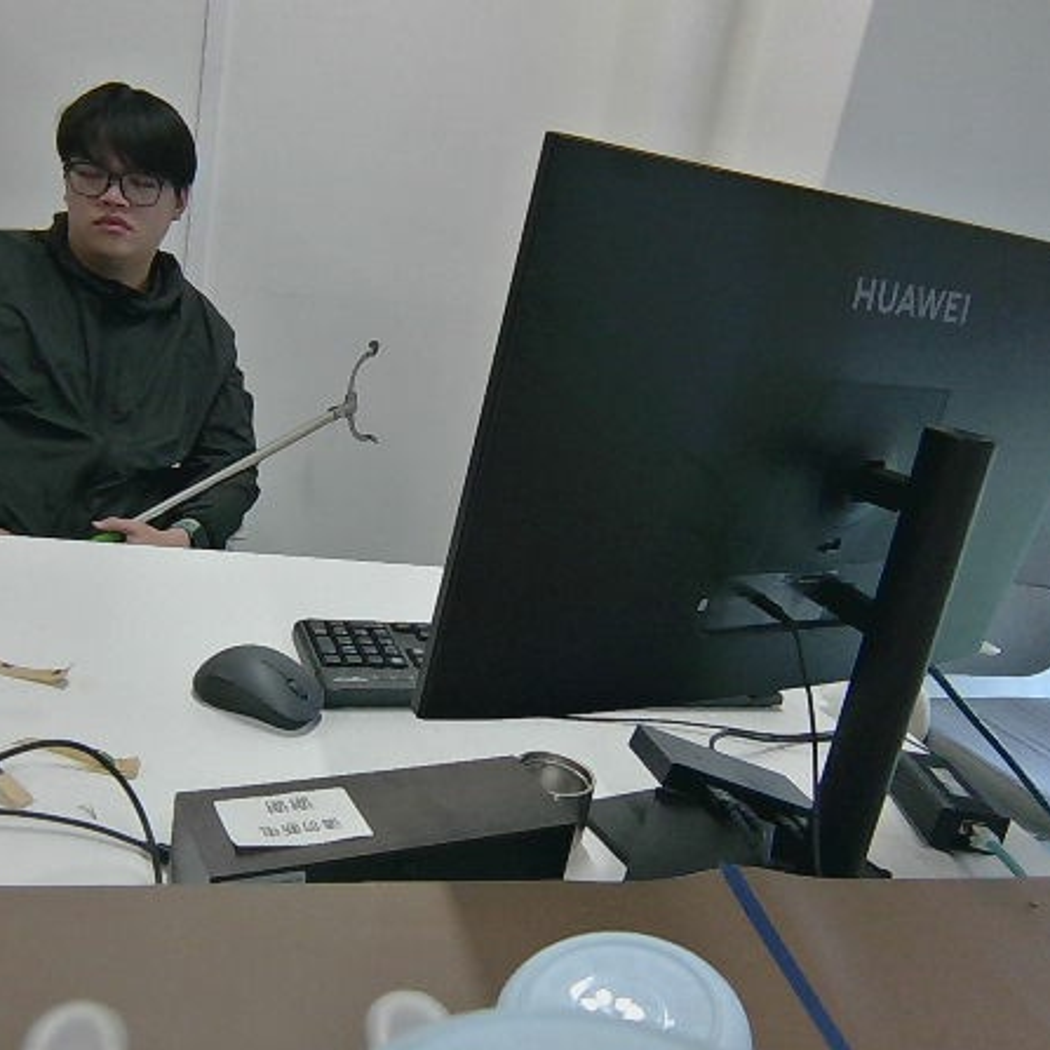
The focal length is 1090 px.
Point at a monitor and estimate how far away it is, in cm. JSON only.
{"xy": [731, 346], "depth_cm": 58.0}
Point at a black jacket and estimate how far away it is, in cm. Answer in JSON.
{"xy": [41, 398], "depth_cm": 152.4}
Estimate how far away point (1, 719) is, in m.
0.779
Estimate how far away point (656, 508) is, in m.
0.606
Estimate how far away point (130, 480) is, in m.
1.579
